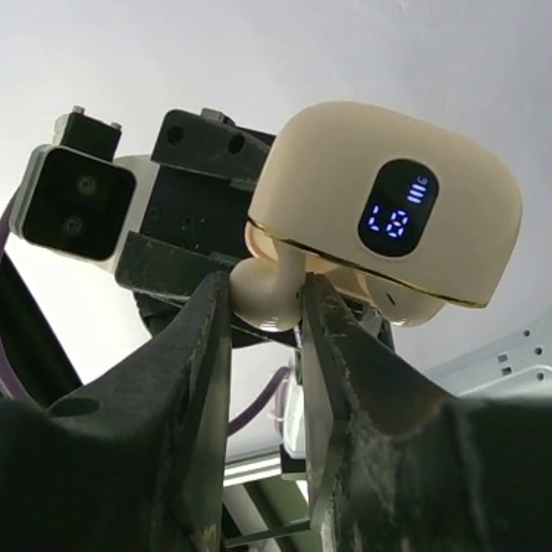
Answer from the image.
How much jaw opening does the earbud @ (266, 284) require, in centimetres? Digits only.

1.5

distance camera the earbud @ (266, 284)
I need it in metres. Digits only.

0.135

